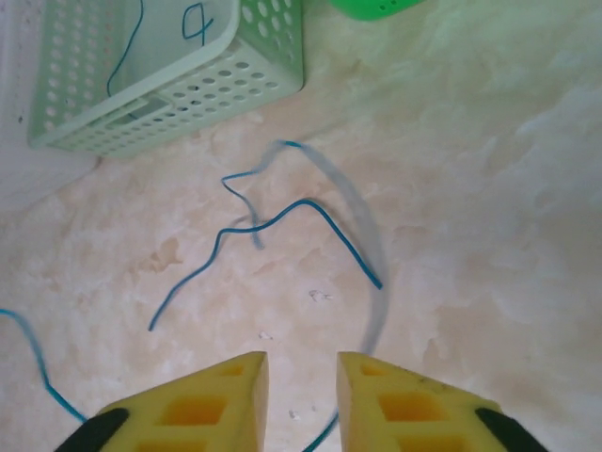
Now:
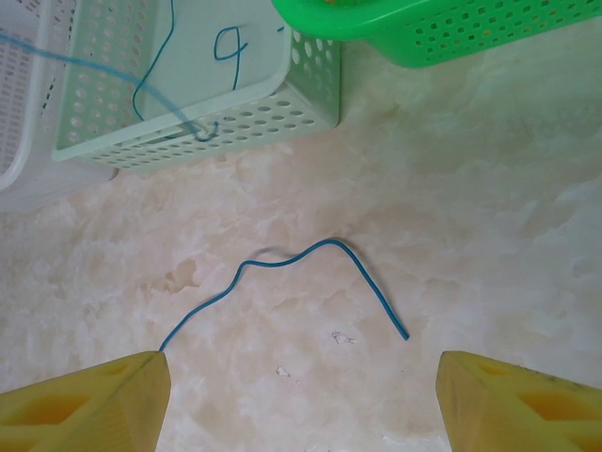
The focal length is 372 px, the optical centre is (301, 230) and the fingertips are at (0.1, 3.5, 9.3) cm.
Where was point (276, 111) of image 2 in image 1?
[237, 75]
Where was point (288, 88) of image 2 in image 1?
[242, 47]
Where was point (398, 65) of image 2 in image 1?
[357, 20]
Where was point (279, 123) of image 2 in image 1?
[244, 89]
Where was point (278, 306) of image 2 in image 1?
[257, 272]
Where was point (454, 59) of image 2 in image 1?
[410, 7]
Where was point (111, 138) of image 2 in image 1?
[81, 119]
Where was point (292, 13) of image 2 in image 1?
out of view
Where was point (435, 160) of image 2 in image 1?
[397, 109]
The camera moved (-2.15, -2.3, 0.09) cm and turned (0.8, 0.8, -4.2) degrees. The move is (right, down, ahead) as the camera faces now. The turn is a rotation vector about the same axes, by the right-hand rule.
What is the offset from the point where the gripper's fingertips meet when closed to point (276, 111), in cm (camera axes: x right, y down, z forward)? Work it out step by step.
Match in image 1: (237, 75)
Lens distortion: small
With the camera's turn undone = (237, 75) rotated by (-0.8, -0.8, 4.2) degrees = (243, 76)
Disparity in y = 76 - 111 = -35 px
Pixels from centre = 76 - 230 = -154 px
Depth = (focal length · move down - pixels from centre · move ahead) / disparity = (372 · (-2.3) - (-154) · 0.09) / (-35) = (-855.6 - (-13.86)) / (-35) = -841.74 / (-35) = 24.0 cm
Right of the camera = (x - centre x) · depth / focal length = (276 - 301) · 24.0 / 372 = -1.6 cm
Down from the camera = (y - centre y) · depth / focal length = (111 - 230) · 24.0 / 372 = -7.7 cm
Offset = (right, down, depth) - fingertips = (-1.6, -7.7, 24.0) - (0.1, 3.5, 9.3) = (-1.7, -11.2, 14.7) cm
Is that point where the fingertips would close? no
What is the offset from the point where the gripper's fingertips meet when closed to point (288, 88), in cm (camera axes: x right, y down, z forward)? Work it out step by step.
Match in image 1: (242, 47)
Lens distortion: small
With the camera's turn undone = (242, 47) rotated by (-0.8, -0.8, 4.2) degrees = (250, 49)
Disparity in y = 49 - 88 = -39 px
Pixels from centre = 49 - 230 = -181 px
Depth = (focal length · move down - pixels from centre · move ahead) / disparity = (372 · (-2.3) - (-181) · 0.09) / (-39) = (-855.6 - (-16.29)) / (-39) = -839.31 / (-39) = 21.5 cm
Right of the camera = (x - centre x) · depth / focal length = (288 - 301) · 21.5 / 372 = -0.8 cm
Down from the camera = (y - centre y) · depth / focal length = (88 - 230) · 21.5 / 372 = -8.2 cm
Offset = (right, down, depth) - fingertips = (-0.8, -8.2, 21.5) - (0.1, 3.5, 9.3) = (-0.9, -11.7, 12.2) cm
Is that point where the fingertips would close? no
